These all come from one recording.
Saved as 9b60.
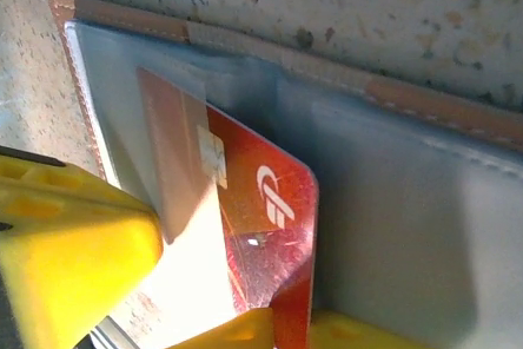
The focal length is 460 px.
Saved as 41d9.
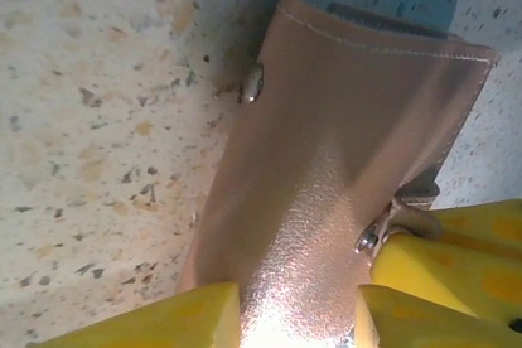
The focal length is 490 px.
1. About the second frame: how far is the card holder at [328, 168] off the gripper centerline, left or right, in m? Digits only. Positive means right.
0.006
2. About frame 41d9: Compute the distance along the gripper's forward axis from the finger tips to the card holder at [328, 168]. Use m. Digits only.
0.012
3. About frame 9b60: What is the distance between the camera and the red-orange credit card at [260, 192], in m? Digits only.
0.083
